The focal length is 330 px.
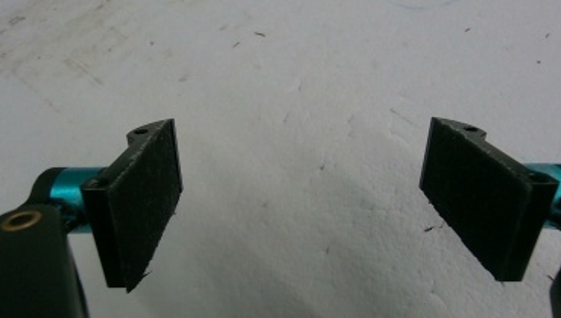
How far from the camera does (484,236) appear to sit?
0.082m

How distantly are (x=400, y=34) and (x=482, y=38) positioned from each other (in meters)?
0.041

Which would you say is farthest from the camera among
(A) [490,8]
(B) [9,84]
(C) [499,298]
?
(A) [490,8]

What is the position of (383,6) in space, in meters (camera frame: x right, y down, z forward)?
(0.056, -0.083, 0.179)

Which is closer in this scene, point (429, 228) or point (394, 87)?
point (429, 228)

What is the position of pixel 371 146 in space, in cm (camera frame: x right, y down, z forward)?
(3.8, -0.5, 13.8)

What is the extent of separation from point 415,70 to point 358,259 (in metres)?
0.095

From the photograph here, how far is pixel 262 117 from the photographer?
0.146 metres

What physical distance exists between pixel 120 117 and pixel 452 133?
13.1 cm

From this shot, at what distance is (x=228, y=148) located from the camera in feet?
0.455

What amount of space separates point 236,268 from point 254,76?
87 millimetres

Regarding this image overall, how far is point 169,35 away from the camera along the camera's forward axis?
0.169 m

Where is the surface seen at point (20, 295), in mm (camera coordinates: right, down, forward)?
(-38, 20, 48)

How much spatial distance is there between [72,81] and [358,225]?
0.147 m

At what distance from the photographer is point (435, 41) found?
0.547 feet

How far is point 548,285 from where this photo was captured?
0.112 m

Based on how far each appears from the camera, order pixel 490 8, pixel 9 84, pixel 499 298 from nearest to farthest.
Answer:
pixel 499 298
pixel 9 84
pixel 490 8

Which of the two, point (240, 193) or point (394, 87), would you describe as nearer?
point (240, 193)

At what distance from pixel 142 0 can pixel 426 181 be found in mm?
175

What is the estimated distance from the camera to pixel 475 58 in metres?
0.162

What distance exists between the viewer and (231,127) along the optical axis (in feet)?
0.472

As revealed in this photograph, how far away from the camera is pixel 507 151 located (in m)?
0.137

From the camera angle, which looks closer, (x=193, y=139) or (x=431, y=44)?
(x=193, y=139)
